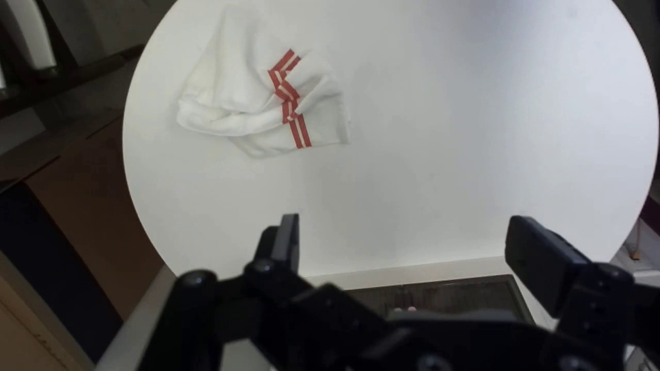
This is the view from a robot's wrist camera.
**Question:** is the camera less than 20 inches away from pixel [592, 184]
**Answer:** no

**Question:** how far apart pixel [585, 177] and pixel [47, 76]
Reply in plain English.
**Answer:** The Euclidean distance from pixel [585, 177] to pixel [47, 76] measures 47.6 inches.

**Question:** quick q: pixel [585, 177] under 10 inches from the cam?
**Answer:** no

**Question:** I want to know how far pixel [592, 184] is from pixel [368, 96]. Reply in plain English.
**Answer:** The vector from pixel [592, 184] to pixel [368, 96] has a length of 16.1 inches.

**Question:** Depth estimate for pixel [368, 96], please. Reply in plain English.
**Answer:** Pixel [368, 96] has a depth from the camera of 23.1 inches.

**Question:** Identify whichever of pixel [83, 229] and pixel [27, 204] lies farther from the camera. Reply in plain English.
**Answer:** As for pixel [83, 229] and pixel [27, 204], the farther away is pixel [83, 229].

